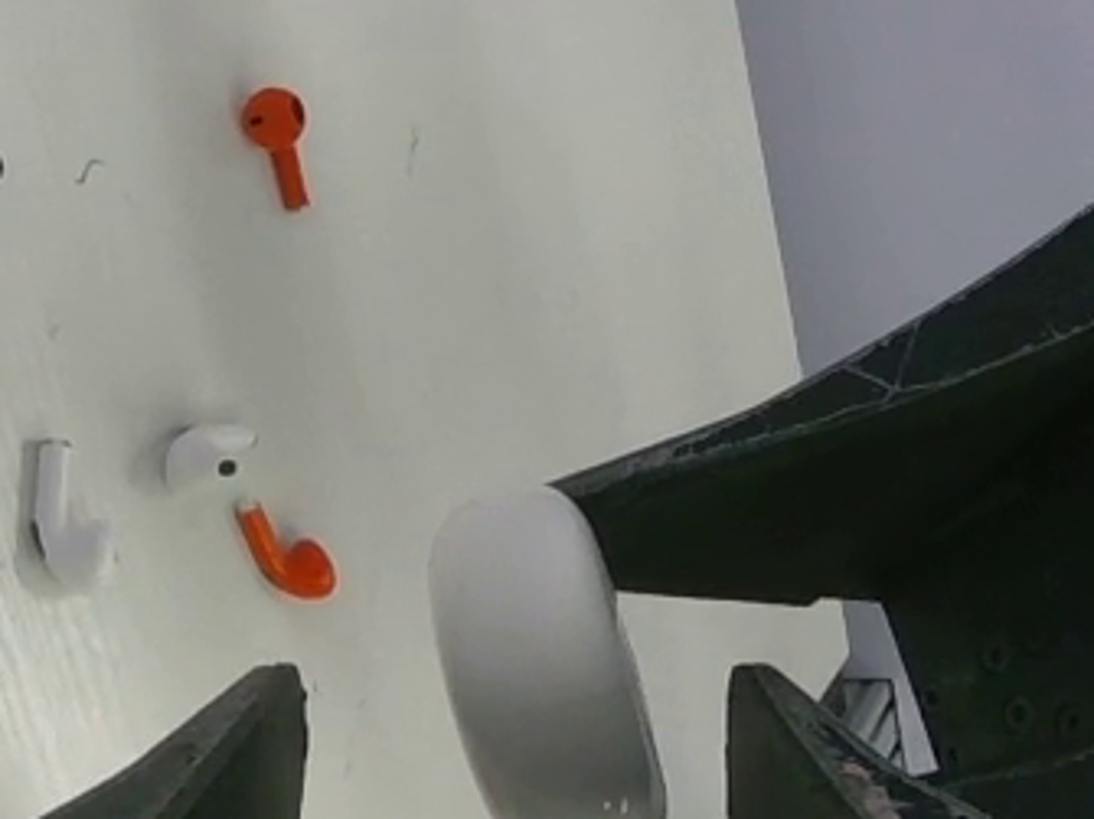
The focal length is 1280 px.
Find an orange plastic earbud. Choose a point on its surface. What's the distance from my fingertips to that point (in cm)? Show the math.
Where the fingertips would meet: pixel (508, 684), depth ≈ 14.9 cm
Orange plastic earbud: pixel (302, 572), depth ≈ 31.9 cm
Ahead = object depth - fingertip depth = 31.9 - 14.9 = 17.0 cm
Right of the fingertips ≈ -5.4 cm
Down from the fingertips ≈ -0.6 cm
Distance = √(ahead² + right² + down²) = √(17.0² + (-5.4)² + (-0.6)²) = 17.8 cm
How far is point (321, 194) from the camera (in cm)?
35.1
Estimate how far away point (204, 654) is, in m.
0.296
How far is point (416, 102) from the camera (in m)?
0.399
